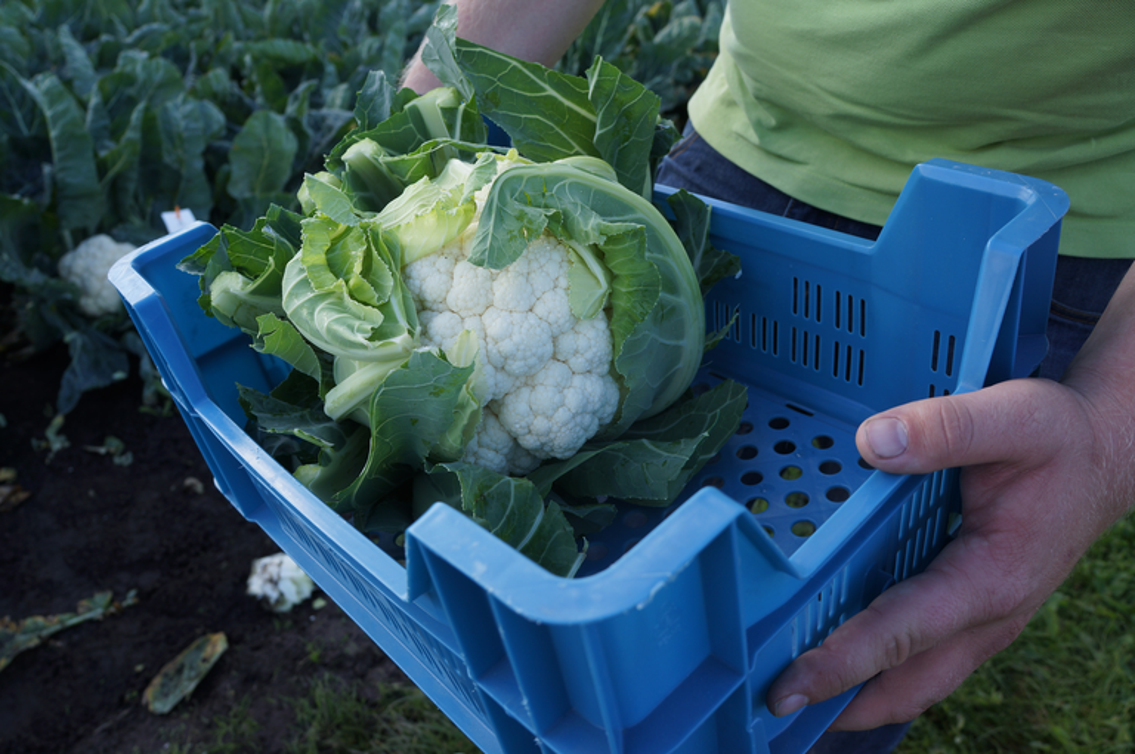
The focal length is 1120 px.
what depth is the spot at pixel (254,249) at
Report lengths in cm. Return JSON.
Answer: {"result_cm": 88}
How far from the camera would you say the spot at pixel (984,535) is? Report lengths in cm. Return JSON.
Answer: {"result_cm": 74}
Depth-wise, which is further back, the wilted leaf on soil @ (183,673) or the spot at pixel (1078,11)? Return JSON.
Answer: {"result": "wilted leaf on soil @ (183,673)"}
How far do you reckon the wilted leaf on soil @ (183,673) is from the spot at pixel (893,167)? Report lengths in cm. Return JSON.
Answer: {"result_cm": 93}
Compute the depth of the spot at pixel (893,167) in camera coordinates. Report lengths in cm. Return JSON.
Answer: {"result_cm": 93}
